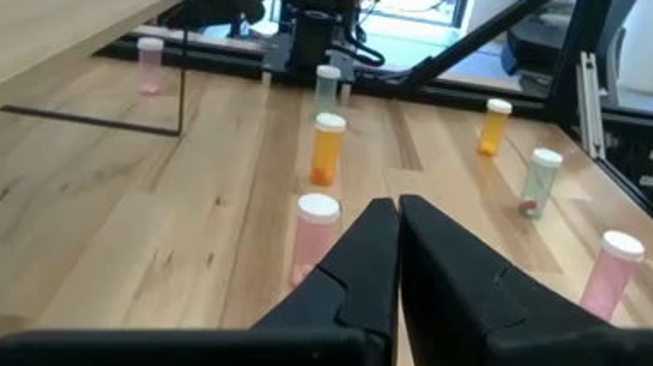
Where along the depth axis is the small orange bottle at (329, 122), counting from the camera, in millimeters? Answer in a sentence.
I'd estimate 490 millimeters.
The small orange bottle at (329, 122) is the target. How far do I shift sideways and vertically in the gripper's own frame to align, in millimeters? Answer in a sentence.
Go 25 millimeters to the left and 110 millimeters down.
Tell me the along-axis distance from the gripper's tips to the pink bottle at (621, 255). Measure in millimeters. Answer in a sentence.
That'd be 219 millimeters.
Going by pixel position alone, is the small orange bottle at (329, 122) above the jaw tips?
Yes.
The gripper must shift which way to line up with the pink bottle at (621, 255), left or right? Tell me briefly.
Should be right.
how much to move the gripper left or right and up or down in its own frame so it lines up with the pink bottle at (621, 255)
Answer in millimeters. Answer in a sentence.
To line the gripper up with the pink bottle at (621, 255) in its own frame, it should move 173 millimeters to the right and 151 millimeters down.
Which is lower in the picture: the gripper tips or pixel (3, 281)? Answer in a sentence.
In the picture, pixel (3, 281) appears lower than the gripper tips.
